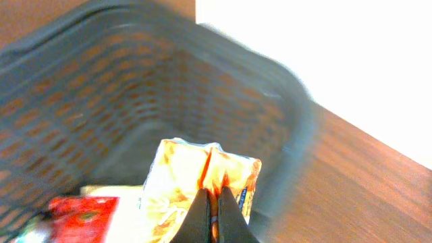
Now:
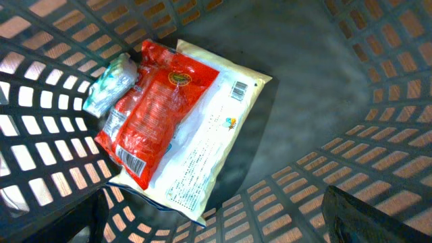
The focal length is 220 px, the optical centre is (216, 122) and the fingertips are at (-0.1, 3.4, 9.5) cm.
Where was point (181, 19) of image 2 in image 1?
[82, 171]
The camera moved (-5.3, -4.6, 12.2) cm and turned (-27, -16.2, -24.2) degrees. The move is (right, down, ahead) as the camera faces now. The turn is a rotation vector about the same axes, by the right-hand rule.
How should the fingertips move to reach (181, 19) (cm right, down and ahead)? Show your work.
Same point in image 1: (82, 171)
Lens distortion: small, but the shift is too small to rely on once the turn is undone
Depth by eye ≈ 28.0 cm
Right of the camera = (x - centre x) · depth / focal length = (181 - 216) · 28.0 / 220 = -4.5 cm
Down from the camera = (y - centre y) · depth / focal length = (19 - 122) · 28.0 / 220 = -13.1 cm
Offset = (right, down, depth) - fingertips = (-4.5, -13.1, 28.0) - (-0.1, 3.4, 9.5) = (-4.4, -16.5, 18.5) cm
Between the fingers? no
